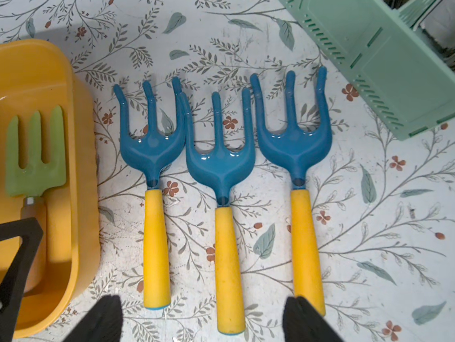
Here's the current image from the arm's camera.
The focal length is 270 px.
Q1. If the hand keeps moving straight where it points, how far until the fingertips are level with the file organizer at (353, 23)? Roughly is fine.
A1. Still 20 centimeters.

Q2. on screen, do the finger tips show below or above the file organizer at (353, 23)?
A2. The finger tips appear below the file organizer at (353, 23) in the 2D image.

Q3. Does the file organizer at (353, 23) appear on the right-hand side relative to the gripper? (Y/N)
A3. Y.

